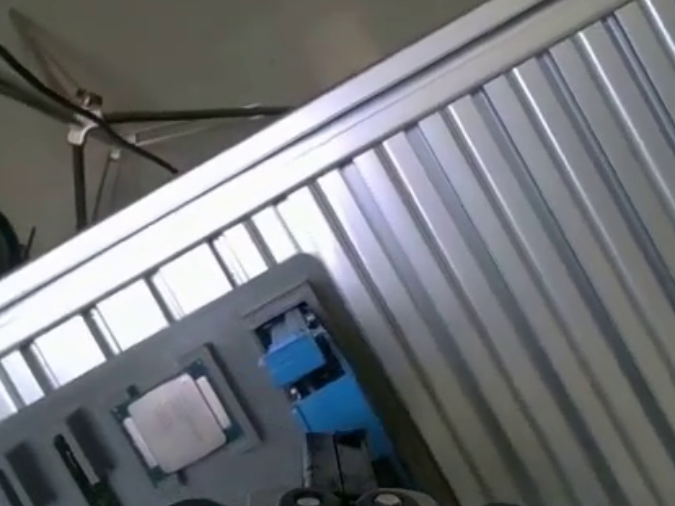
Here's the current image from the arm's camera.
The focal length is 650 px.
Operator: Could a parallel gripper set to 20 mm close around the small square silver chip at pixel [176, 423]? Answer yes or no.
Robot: No
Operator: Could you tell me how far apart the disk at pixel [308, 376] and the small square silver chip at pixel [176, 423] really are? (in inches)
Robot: My estimate is 6.1 in.
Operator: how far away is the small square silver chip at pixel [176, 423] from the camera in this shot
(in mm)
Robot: Maybe 327 mm.
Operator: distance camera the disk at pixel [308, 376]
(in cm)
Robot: I'd estimate 19.2 cm.
